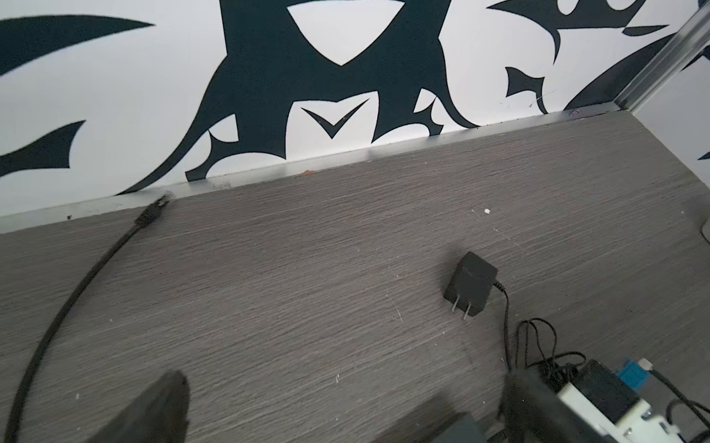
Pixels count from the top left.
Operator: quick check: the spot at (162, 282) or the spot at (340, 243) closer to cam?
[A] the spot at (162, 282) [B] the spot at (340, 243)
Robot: [A]
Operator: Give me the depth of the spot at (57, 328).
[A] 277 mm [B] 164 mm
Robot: [A]
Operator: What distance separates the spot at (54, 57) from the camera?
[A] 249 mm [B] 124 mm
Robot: [A]
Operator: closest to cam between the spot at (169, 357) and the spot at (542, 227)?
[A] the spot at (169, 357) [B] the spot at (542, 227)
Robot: [A]
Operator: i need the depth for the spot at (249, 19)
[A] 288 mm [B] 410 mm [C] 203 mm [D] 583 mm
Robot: [A]
